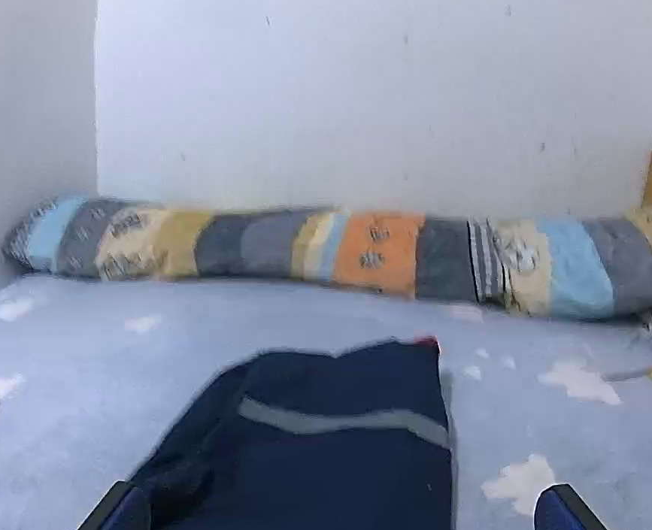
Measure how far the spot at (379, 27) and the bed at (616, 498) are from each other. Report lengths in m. Around 1.35 meters.
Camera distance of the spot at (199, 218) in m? Around 1.04 meters.
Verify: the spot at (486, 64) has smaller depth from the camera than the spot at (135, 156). Yes.
